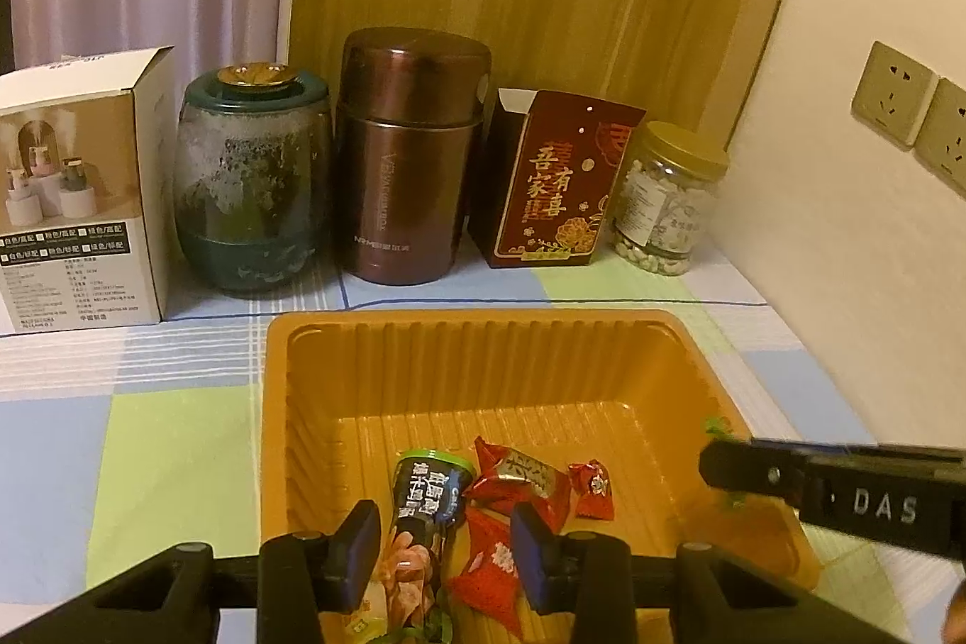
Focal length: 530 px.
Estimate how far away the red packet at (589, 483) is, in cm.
30.7
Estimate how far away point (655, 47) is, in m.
0.42
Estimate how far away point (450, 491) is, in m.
0.28
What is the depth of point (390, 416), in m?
0.33
